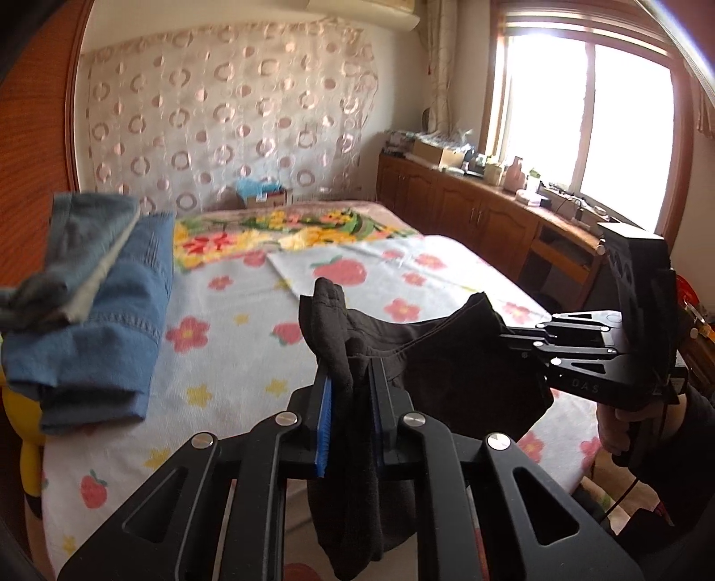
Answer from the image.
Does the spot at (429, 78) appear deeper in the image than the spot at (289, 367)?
yes
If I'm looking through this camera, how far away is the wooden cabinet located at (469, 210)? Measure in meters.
1.478
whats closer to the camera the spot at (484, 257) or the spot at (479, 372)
spot at (479, 372)
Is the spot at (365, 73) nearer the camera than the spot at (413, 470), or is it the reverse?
spot at (413, 470)
